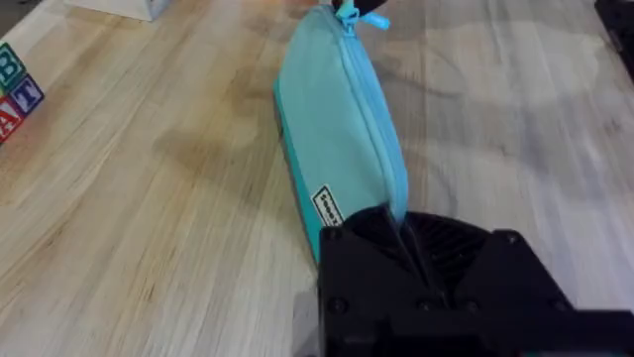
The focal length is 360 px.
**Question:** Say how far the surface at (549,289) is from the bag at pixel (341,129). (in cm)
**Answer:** 13.9 cm or so.

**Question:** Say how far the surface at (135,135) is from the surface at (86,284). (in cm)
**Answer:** 13.4 cm or so.

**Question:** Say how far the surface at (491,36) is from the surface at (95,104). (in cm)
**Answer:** 44.8 cm or so.

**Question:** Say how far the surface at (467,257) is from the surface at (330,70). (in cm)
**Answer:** 14.4 cm or so.

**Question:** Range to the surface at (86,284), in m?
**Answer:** It's about 0.249 m away.

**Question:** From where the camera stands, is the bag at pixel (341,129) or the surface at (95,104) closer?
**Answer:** I'd say the bag at pixel (341,129).

